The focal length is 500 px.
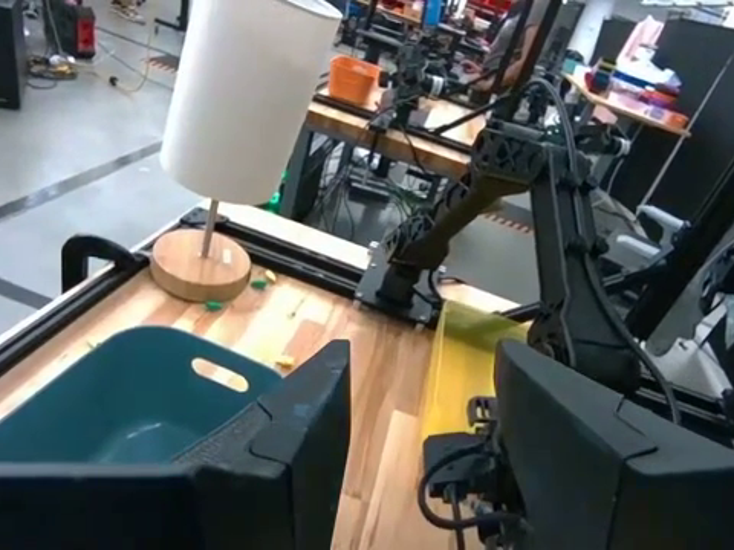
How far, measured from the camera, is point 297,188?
2.19 metres

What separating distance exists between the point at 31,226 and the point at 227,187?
6.658ft

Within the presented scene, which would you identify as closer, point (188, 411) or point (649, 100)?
point (188, 411)

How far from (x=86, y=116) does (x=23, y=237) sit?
5.059ft

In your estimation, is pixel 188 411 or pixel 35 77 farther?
pixel 35 77

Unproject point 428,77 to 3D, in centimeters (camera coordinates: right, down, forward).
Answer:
(19.8, -62.9, 156.8)

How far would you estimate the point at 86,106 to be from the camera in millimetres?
3446

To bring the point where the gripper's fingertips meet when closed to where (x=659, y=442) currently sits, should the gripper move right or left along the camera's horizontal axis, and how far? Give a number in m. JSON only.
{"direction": "right", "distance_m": 0.024}

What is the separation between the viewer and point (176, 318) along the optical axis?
668mm

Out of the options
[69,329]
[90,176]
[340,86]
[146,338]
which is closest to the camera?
[146,338]

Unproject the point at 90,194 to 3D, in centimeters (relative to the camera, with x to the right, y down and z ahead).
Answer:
(-138.9, -40.5, 252.8)

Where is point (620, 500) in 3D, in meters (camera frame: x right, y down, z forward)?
(0.031, 0.028, 0.060)

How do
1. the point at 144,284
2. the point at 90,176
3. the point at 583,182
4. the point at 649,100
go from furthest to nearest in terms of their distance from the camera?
the point at 649,100 → the point at 90,176 → the point at 144,284 → the point at 583,182

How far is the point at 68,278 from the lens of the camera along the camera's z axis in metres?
0.71

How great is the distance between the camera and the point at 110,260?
0.70 meters

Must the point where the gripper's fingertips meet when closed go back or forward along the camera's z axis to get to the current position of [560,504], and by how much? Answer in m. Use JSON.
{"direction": "back", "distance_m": 0.034}

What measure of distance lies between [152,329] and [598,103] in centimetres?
353.6

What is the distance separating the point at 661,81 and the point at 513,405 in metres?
4.31

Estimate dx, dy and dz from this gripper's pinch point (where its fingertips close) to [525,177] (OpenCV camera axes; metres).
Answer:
(0.137, -0.112, 0.357)

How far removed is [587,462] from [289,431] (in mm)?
41

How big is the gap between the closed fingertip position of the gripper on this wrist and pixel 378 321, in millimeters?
683

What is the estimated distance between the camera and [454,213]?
0.64 metres

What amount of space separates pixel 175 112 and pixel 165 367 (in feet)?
0.99

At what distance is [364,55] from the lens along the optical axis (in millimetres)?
3008

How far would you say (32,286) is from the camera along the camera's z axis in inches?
73.95

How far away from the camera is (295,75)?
559 millimetres

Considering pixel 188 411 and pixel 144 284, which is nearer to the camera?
pixel 188 411
